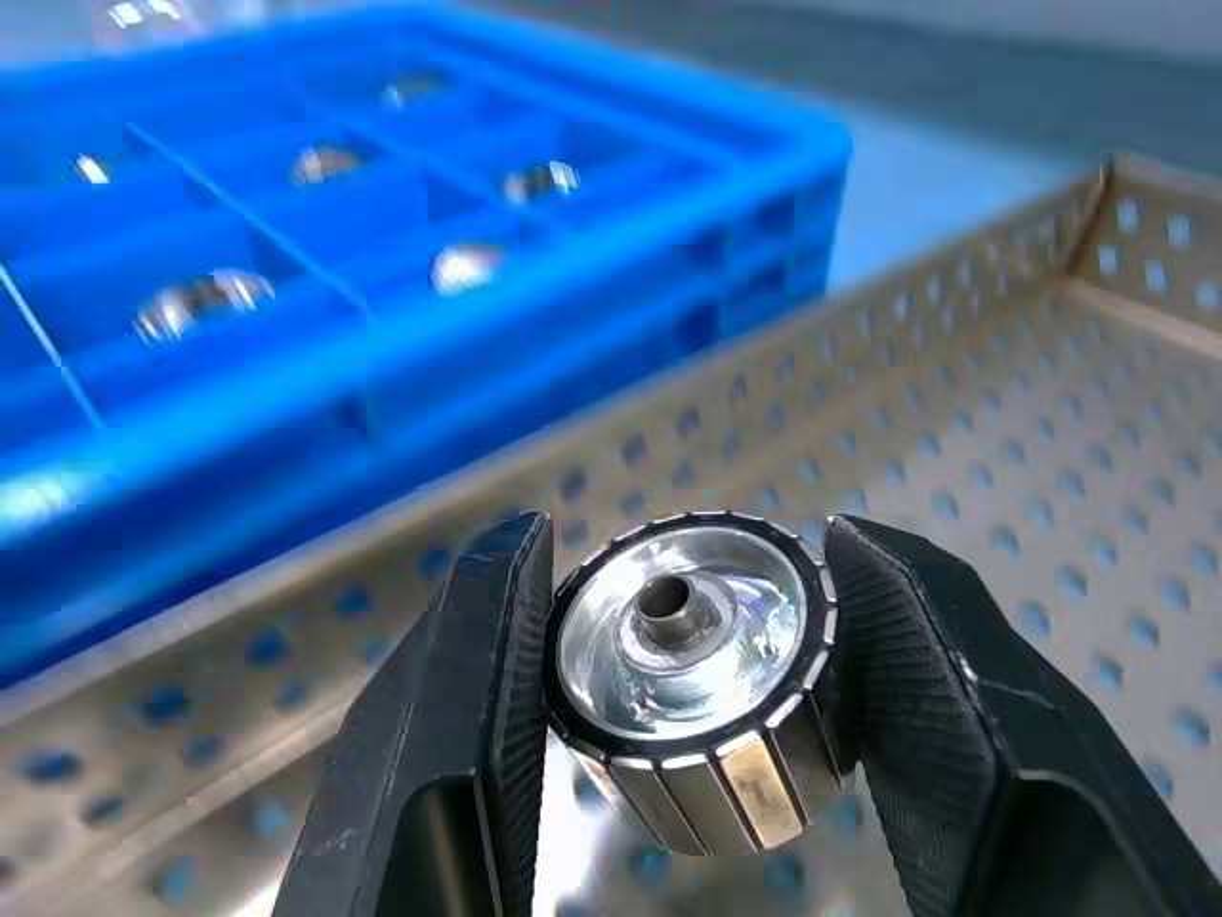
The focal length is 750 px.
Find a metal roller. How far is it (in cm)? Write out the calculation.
Pixel: (694, 631)
Edge pixels: (687, 515), (694, 853)
Size in the image = √((694 − 687)² + (853 − 515)²) = 338 px
Physical size ≈ 3.8 cm
Depth = focal length × physical size / size in the image = 750 × 3.8 / 338 = 8.4 cm
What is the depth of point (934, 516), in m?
0.17
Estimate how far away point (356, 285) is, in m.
0.18
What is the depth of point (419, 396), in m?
0.13
